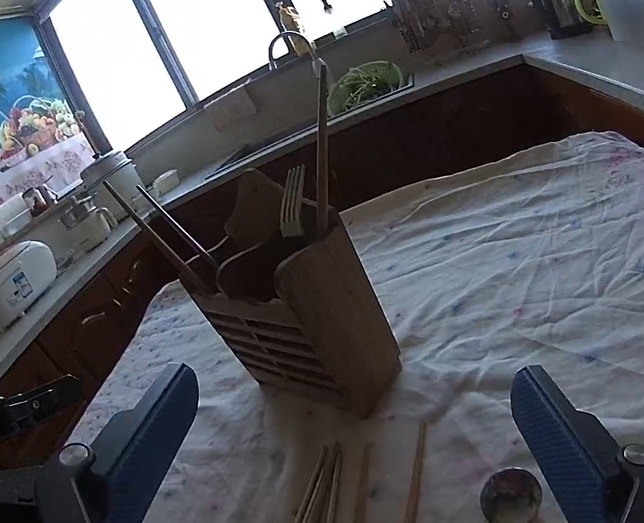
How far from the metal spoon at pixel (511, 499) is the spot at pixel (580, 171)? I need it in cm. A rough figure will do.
40cm
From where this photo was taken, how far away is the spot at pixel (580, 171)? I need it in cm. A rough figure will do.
43cm
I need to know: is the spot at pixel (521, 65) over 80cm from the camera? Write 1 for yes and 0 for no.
1
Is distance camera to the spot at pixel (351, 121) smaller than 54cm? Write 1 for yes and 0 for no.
0
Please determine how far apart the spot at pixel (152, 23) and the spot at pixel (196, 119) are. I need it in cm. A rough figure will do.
65cm
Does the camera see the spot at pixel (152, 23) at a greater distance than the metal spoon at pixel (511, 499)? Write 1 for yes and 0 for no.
1
